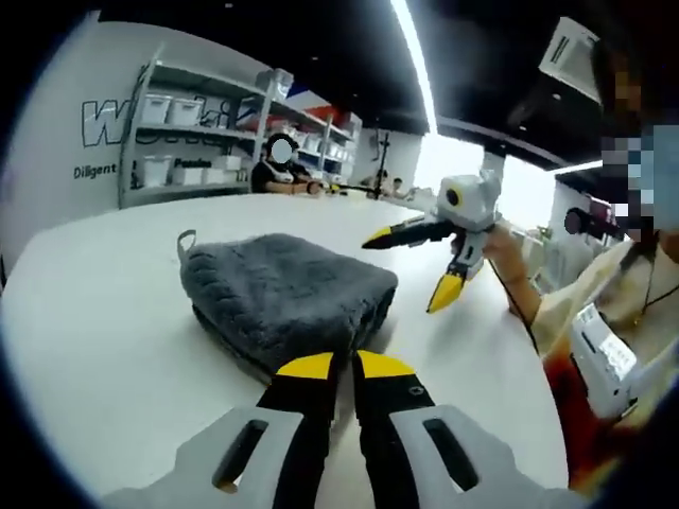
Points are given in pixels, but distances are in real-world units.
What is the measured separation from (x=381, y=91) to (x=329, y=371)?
504.7 centimetres

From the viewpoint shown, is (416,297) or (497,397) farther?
(416,297)

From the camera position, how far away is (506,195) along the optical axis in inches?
186.55

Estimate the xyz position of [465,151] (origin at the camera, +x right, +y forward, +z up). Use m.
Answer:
(3.291, 5.005, 2.804)

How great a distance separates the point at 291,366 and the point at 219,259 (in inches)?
4.95

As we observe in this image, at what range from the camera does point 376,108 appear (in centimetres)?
480.7

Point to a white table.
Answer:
[106, 318]

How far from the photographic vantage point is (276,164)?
159.2 centimetres

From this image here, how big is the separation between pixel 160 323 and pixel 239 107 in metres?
3.261

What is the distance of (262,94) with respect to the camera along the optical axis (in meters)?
2.022

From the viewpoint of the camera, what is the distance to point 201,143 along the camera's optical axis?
209.1 cm

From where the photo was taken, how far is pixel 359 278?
213 millimetres

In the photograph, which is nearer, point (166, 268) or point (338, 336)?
point (338, 336)

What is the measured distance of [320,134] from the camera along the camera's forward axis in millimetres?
4108

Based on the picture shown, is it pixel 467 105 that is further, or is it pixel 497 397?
pixel 467 105

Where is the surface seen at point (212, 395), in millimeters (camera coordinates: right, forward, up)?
(-101, 126, -108)

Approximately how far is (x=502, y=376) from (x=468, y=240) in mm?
179

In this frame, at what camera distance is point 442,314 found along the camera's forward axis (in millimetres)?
305
